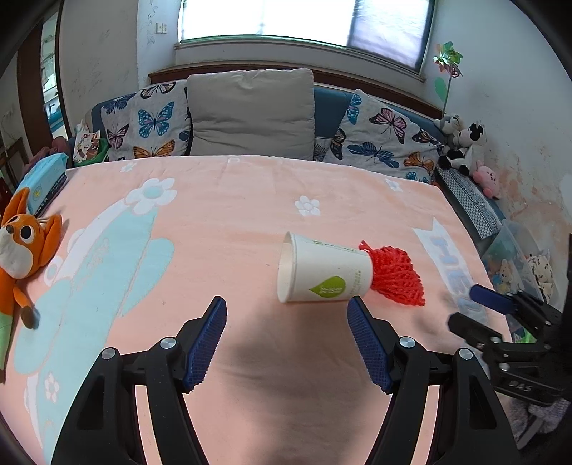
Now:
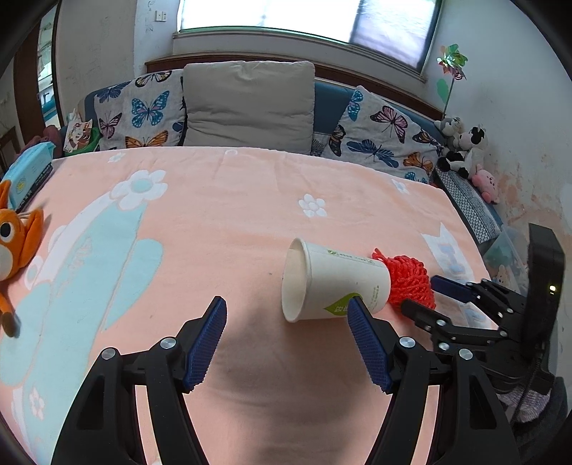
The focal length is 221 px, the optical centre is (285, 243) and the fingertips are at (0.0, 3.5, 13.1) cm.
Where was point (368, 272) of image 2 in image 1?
[349, 258]
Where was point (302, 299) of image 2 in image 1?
[290, 282]
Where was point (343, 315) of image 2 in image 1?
[329, 299]
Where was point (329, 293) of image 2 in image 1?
[314, 277]
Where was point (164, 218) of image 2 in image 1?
[175, 220]
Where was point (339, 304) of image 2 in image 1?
[323, 286]
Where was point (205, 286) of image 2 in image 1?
[209, 276]
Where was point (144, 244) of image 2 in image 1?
[157, 242]
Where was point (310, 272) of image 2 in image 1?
[296, 259]
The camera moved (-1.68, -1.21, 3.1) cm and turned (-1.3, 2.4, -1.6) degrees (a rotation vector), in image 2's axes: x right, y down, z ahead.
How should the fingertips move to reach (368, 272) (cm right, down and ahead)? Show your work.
Same point in image 1: (349, 258)
Lens distortion: too large to triangulate
Estimated depth ≈ 17.0 cm
Right of the camera ≈ 6.7 cm
Down from the camera ≈ 2.3 cm
Offset = (right, down, depth) - fingertips = (6.7, 2.3, 17.0) - (0.0, 3.5, 13.1) = (6.7, -1.2, 3.9) cm
Between the fingers? no
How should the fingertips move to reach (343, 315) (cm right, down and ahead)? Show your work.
Same point in image 1: (329, 299)
Lens distortion: too large to triangulate
Estimated depth ≈ 16.7 cm
Right of the camera ≈ 4.7 cm
Down from the camera ≈ 5.8 cm
Offset = (right, down, depth) - fingertips = (4.7, 5.8, 16.7) - (0.0, 3.5, 13.1) = (4.7, 2.3, 3.6) cm
Between the fingers? no
